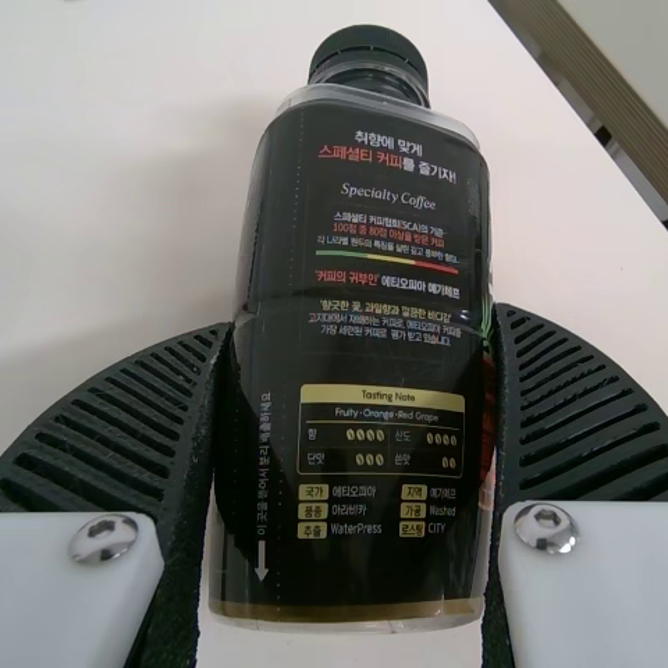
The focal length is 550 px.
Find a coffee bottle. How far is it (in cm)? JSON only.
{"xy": [355, 336], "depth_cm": 9.9}
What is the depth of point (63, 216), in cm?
19.4
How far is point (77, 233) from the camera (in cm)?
19.2
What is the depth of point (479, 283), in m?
0.114
